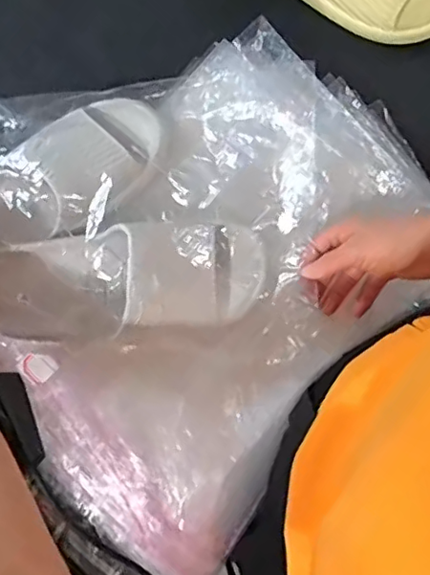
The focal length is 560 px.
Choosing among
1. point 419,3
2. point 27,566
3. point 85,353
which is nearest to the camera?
point 27,566

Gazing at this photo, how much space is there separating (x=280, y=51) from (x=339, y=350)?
284 millimetres

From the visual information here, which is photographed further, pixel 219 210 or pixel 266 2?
pixel 266 2

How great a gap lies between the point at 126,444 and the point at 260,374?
5.04 inches

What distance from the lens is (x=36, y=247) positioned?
475 millimetres

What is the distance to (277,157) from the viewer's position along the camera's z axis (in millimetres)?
520

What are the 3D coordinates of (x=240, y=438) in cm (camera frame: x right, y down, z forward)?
(2.1, 12.7, 49.7)

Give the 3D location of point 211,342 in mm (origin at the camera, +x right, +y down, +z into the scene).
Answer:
(-3, 46, 489)

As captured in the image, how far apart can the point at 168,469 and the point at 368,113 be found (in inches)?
14.64

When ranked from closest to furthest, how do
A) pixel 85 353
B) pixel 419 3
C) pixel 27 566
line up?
pixel 27 566 → pixel 85 353 → pixel 419 3

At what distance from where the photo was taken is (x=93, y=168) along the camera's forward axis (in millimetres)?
475

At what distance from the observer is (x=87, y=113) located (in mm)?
521

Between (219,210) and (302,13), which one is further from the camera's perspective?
(302,13)

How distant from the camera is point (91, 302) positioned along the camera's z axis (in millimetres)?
478

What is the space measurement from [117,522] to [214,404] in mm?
123

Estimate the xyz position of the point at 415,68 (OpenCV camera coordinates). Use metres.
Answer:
(0.220, -0.240, 0.597)

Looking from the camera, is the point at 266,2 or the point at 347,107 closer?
the point at 347,107

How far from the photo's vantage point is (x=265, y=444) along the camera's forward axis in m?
0.498

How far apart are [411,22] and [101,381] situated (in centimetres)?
48.2

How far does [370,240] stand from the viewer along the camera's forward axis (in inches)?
17.68

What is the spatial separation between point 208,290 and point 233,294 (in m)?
0.022

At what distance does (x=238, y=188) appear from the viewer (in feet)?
1.686

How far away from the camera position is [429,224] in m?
0.423
